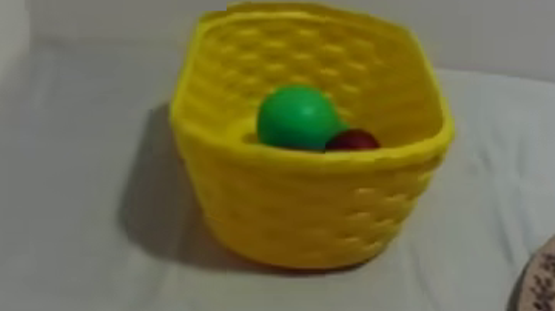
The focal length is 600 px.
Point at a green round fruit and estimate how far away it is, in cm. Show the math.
Location: (299, 117)
Edge pixels: (258, 117), (339, 117)
Span in the image = 339 - 258 = 81 px
Actual span ~ 6.4 cm
Depth = focal length * actual span / span in the image = 600 * 6.4 / 81 = 47.4 cm
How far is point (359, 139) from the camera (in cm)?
43.8
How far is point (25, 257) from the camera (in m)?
0.418
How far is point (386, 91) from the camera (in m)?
0.494
